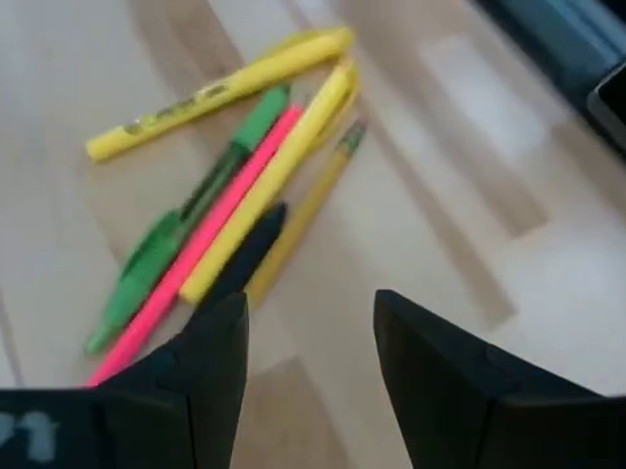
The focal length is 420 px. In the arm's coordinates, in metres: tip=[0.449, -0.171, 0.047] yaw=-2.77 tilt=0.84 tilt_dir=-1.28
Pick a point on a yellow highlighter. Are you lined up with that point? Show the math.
Yellow highlighter: at (334, 98)
Going straight down, the gripper lands at: (295, 354)
Gap right in the image ≈ 0.018 m
Gap up in the image ≈ 0.112 m
Image right, in the arm's axes = (cos(yaw), sin(yaw)) = (cos(-2.77), sin(-2.77)) = (-0.932, -0.363)
Image up, in the arm's axes = (-sin(yaw), cos(yaw)) = (0.363, -0.932)
Move = gap right × image right + gap up × image up = 0.018 × (-0.932, -0.363) + 0.112 × (0.363, -0.932) = (0.024, -0.111) m
New position = tip + move = (0.449, -0.171) + (0.024, -0.111) = (0.473, -0.282) m
Length of the move = √(0.024² + (-0.111)²) = 0.114 m
Lined up (within 0.02 m)? 0.114 ≥ 0.02, so no
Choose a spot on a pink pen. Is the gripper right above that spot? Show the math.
Pink pen: at (125, 349)
Going straight down, the gripper lands at: (295, 354)
Gap right in the image ≈ -0.058 m
Gap up in the image ≈ -0.001 m
Image right, in the arm's axes = (cos(yaw), sin(yaw)) = (cos(-2.77), sin(-2.77)) = (-0.932, -0.363)
Image up, in the arm's axes = (-sin(yaw), cos(yaw)) = (0.363, -0.932)
Move = gap right × image right + gap up × image up = -0.058 × (-0.932, -0.363) + (-0.001) × (0.363, -0.932) = (0.054, 0.022) m
New position = tip + move = (0.449, -0.171) + (0.054, 0.022) = (0.503, -0.149) m
Length of the move = √(0.054² + 0.022²) = 0.058 m
Lined up (within 0.02 m)? 0.058 ≥ 0.02, so no
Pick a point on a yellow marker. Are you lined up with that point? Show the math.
Yellow marker: at (314, 46)
Going straight down, the gripper lands at: (295, 354)
Gap right in the image ≈ 0.011 m
Gap up in the image ≈ 0.143 m
Image right, in the arm's axes = (cos(yaw), sin(yaw)) = (cos(-2.77), sin(-2.77)) = (-0.932, -0.363)
Image up, in the arm's axes = (-sin(yaw), cos(yaw)) = (0.363, -0.932)
Move = gap right × image right + gap up × image up = 0.011 × (-0.932, -0.363) + 0.143 × (0.363, -0.932) = (0.042, -0.137) m
New position = tip + move = (0.449, -0.171) + (0.042, -0.137) = (0.491, -0.308) m
Length of the move = √(0.042² + (-0.137)²) = 0.143 m
Lined up (within 0.02 m)? 0.143 ≥ 0.02, so no
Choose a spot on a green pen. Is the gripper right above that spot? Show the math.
Green pen: at (161, 245)
Going straight down, the gripper lands at: (295, 354)
Gap right in the image ≈ -0.051 m
Gap up in the image ≈ 0.038 m
Image right, in the arm's axes = (cos(yaw), sin(yaw)) = (cos(-2.77), sin(-2.77)) = (-0.932, -0.363)
Image up, in the arm's axes = (-sin(yaw), cos(yaw)) = (0.363, -0.932)
Move = gap right × image right + gap up × image up = -0.051 × (-0.932, -0.363) + 0.038 × (0.363, -0.932) = (0.061, -0.017) m
New position = tip + move = (0.449, -0.171) + (0.061, -0.017) = (0.510, -0.188) m
Length of the move = √(0.061² + (-0.017)²) = 0.063 m
Lined up (within 0.02 m)? 0.063 ≥ 0.02, so no
